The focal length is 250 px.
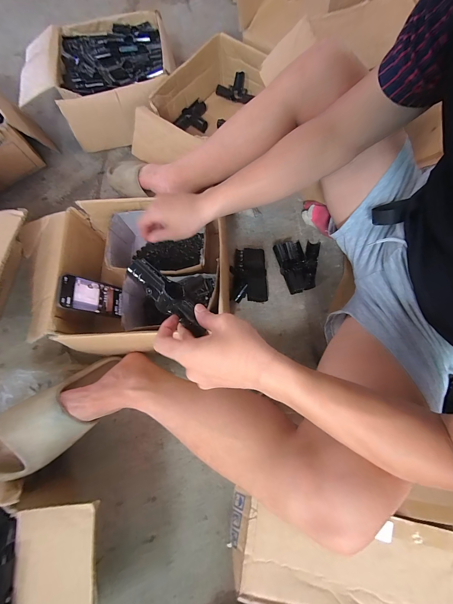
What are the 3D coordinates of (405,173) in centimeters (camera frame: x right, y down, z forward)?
(33.0, -23.7, 42.6)

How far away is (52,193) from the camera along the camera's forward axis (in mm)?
746

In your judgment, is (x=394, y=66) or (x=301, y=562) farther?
(x=301, y=562)

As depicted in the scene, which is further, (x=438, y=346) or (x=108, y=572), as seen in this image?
(x=108, y=572)

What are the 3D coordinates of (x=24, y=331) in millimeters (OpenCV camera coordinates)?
(-470, 67, 634)

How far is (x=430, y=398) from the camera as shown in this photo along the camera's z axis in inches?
13.27

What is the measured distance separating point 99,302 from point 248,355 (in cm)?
42.0

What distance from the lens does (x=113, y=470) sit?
1.744 ft

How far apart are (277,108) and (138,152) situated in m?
0.432

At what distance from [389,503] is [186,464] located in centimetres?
37.5

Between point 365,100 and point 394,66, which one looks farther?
point 365,100

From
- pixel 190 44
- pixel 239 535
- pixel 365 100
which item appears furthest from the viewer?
pixel 190 44

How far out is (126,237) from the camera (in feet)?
2.047

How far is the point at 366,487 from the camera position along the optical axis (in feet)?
0.873

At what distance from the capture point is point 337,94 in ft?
1.345

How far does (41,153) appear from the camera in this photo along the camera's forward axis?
0.758 m

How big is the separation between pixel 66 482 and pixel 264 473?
1.380 feet

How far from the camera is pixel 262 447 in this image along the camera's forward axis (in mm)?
337

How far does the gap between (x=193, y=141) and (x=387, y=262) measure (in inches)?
20.36

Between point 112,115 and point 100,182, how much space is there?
0.620 feet

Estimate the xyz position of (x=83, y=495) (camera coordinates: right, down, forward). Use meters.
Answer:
(-0.262, 0.360, 0.510)

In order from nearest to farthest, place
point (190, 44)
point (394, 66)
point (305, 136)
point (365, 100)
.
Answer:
point (394, 66) < point (365, 100) < point (305, 136) < point (190, 44)

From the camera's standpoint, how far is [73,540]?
1.199ft
